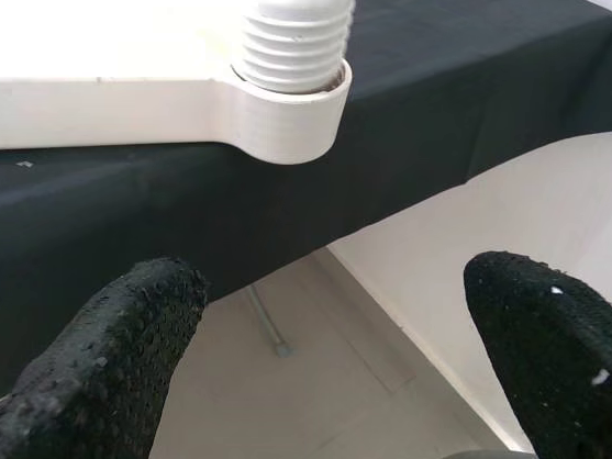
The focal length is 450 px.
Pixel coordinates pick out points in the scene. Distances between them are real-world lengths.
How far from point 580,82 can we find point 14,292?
44.6 cm

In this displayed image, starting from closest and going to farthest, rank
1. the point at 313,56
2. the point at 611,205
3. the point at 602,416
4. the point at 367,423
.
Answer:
the point at 602,416 → the point at 313,56 → the point at 611,205 → the point at 367,423

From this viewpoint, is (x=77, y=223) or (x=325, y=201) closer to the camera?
(x=77, y=223)

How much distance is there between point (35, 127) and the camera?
18.0cm

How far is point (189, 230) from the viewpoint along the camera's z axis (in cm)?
22.9

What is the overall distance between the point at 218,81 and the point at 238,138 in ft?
0.089

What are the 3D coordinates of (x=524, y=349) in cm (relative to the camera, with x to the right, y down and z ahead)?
(3.8, 2.1, 7.8)

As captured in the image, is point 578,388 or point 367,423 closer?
point 578,388

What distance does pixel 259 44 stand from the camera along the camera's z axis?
0.164 m

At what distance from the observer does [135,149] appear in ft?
0.660

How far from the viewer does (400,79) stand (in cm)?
26.3

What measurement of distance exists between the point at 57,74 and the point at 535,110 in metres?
0.352

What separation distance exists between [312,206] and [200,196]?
0.255 ft

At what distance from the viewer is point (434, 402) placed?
0.879 meters

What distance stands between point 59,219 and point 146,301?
5.43 inches

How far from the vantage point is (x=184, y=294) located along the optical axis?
9.0 centimetres

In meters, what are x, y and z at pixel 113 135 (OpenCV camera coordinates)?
(-0.084, -0.041, 0.192)

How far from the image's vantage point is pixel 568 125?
420mm

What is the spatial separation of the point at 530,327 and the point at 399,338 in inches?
33.27

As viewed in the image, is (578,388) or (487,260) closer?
(578,388)

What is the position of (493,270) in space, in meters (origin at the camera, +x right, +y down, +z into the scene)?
(0.038, 0.008, 0.091)

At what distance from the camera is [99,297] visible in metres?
0.074

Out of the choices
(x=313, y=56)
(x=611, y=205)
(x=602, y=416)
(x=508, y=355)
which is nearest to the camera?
(x=602, y=416)
